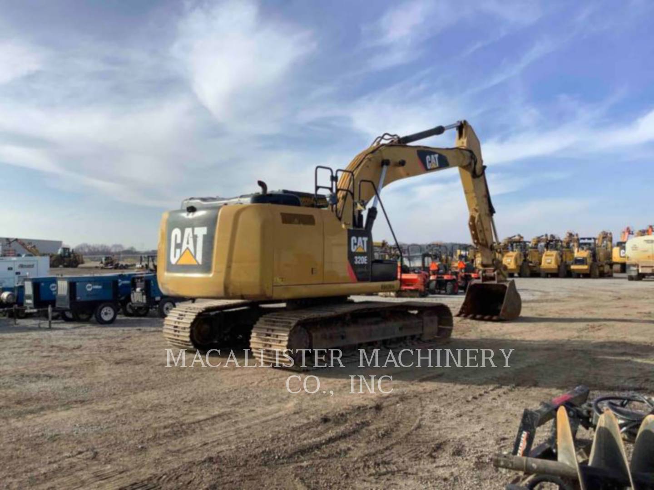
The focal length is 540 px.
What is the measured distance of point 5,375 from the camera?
7992 millimetres

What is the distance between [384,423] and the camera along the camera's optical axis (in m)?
5.74

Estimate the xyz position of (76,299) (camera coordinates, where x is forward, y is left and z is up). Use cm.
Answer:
(1477, 679, -148)

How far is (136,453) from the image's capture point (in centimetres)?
487

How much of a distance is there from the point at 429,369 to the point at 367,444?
3.45 metres

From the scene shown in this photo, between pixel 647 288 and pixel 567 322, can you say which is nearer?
pixel 567 322

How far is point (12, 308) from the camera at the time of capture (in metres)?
15.6

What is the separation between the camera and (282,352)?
7941 mm

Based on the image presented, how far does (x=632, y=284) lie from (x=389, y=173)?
26.5m

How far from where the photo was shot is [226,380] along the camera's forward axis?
25.0ft

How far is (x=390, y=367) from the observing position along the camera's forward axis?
8539mm

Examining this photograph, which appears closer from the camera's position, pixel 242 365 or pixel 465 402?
pixel 465 402

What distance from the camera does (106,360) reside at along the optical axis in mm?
9219

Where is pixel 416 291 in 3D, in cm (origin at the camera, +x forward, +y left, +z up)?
(2294, -376, -194)

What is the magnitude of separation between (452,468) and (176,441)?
255cm

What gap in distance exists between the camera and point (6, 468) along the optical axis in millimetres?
4516

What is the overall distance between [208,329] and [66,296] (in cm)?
700

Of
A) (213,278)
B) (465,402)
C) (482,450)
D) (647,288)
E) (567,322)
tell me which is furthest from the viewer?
(647,288)

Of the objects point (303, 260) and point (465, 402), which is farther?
point (303, 260)

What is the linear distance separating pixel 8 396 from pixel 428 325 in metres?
7.06

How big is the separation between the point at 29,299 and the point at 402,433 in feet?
44.1

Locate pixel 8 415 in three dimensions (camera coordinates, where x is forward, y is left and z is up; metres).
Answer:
(6.01, 3.51, -1.88)

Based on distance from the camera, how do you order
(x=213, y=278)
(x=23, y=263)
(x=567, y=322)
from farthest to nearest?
(x=23, y=263) > (x=567, y=322) > (x=213, y=278)
